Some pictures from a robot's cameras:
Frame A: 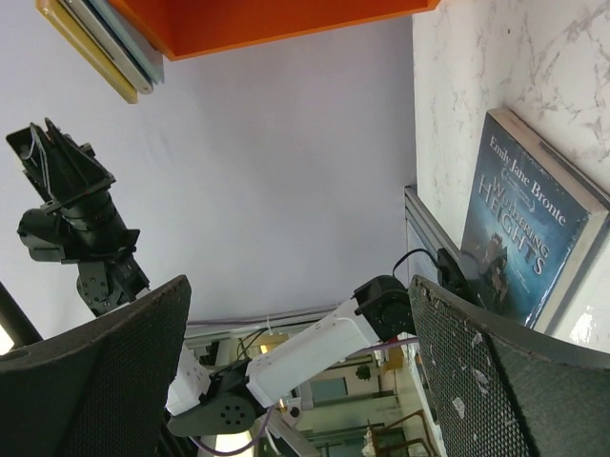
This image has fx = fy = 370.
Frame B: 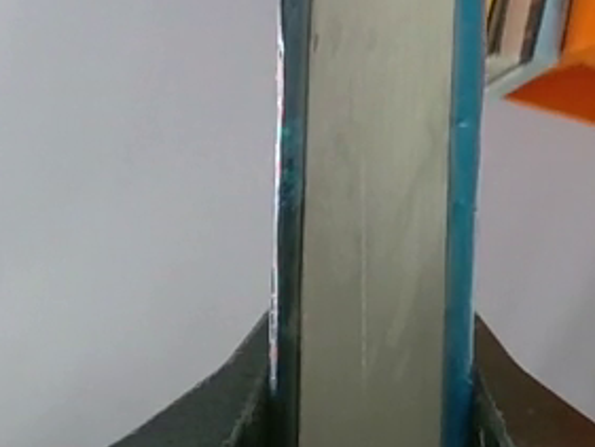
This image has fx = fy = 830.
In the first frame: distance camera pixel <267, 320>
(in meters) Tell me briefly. Close to 0.916m.
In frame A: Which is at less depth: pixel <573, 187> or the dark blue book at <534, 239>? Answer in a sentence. Pixel <573, 187> is closer to the camera.
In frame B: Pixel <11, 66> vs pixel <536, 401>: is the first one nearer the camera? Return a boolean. False
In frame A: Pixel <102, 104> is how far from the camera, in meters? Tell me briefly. 0.661m.
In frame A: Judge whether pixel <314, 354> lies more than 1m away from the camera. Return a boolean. False
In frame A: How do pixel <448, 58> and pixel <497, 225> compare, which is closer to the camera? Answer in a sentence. That would be pixel <497, 225>.
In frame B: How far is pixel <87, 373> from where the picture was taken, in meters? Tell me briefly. Depth: 0.850m.
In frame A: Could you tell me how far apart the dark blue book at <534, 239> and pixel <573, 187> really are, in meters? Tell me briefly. Straight line: 0.061m.
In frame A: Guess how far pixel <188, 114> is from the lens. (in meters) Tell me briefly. Around 0.680m.
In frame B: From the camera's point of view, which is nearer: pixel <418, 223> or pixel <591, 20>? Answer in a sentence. Pixel <418, 223> is closest.
